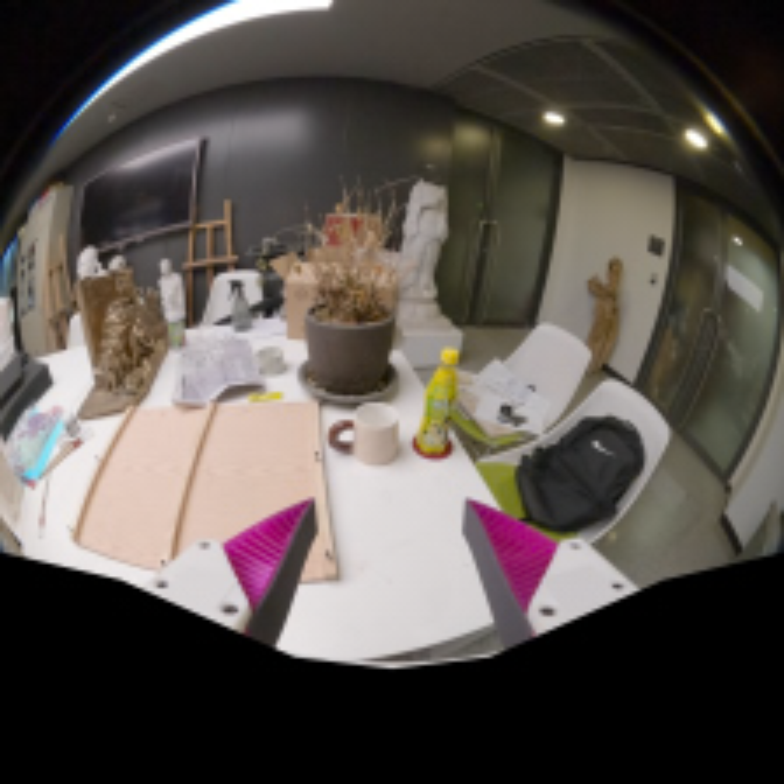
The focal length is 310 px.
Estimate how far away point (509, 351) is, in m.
3.117
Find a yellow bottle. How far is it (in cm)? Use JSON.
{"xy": [432, 439], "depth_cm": 61.0}
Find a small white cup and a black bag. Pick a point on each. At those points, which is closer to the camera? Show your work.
Small white cup: at (386, 446), depth ≈ 58.0 cm
Black bag: at (575, 484), depth ≈ 79.5 cm
Depths: 58.0 < 79.5
Closer: small white cup
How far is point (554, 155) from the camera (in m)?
2.581
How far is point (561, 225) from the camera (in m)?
3.172
